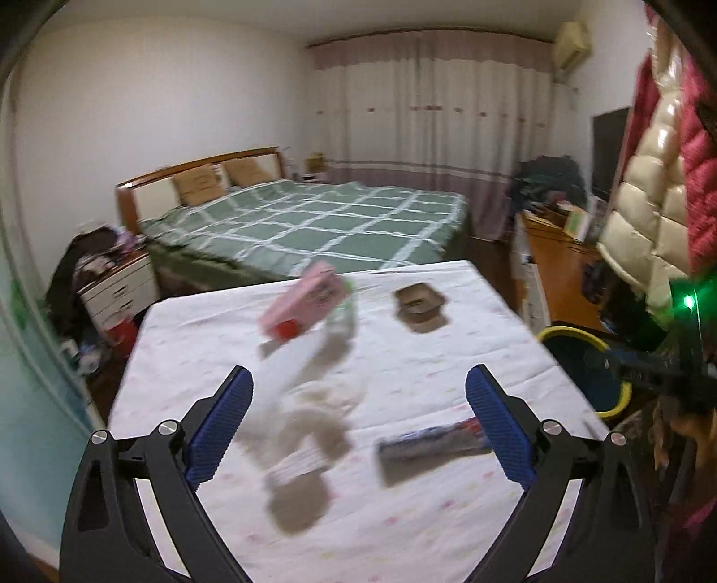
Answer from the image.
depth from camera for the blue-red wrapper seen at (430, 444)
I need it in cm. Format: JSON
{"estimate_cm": 22.1}
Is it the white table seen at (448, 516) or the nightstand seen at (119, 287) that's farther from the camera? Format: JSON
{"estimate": "nightstand"}
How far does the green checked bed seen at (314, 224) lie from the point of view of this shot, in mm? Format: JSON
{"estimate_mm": 1482}
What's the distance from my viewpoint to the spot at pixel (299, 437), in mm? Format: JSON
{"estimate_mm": 204}
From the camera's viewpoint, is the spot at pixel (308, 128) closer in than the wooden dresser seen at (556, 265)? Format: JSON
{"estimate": false}
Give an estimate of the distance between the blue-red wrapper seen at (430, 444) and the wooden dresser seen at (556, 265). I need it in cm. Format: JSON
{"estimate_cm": 120.2}
